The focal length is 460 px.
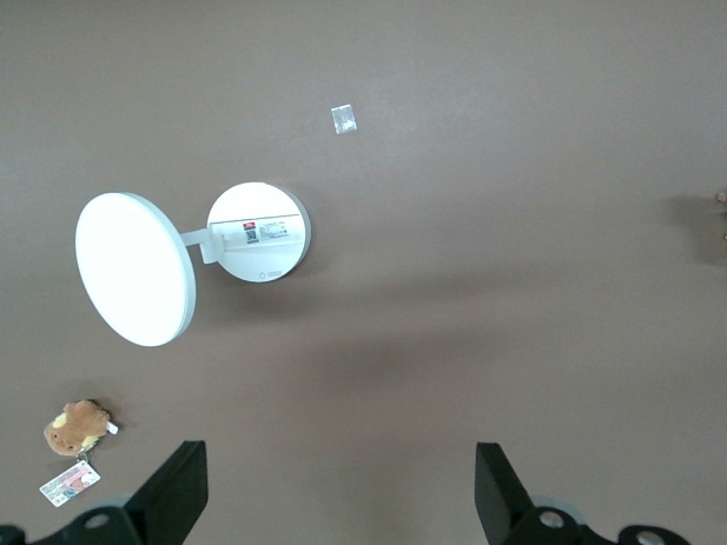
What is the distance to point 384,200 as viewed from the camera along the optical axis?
55.2cm

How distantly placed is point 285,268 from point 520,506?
457 millimetres

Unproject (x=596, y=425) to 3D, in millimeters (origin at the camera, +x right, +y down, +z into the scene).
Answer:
(305, 200, 584)

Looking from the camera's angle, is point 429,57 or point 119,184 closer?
point 429,57

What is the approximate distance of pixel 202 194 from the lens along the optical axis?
1.855 ft

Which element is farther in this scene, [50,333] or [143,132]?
[50,333]

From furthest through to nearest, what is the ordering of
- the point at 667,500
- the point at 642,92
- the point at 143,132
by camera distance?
the point at 667,500
the point at 143,132
the point at 642,92

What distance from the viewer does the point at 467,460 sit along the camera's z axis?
605 mm

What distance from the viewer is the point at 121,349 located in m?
0.609

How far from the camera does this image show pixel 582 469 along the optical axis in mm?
596

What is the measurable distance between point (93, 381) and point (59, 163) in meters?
0.290

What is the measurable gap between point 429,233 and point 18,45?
1.759 feet

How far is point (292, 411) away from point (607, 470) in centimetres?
42.7

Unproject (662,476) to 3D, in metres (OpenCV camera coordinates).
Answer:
(0.399, 0.272, 0.591)

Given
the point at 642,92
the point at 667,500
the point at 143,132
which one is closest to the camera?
the point at 642,92

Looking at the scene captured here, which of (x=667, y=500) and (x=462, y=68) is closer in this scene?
(x=462, y=68)

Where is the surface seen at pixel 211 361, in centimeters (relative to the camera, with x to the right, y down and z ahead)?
(-20.1, 11.9, 60.4)

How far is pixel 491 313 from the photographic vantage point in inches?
22.35

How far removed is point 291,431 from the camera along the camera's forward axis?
2.013ft

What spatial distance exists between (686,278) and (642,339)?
0.295 ft

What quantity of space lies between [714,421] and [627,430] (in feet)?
0.360

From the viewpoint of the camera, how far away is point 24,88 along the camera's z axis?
21.95 inches

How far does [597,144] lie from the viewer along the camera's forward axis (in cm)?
52.5
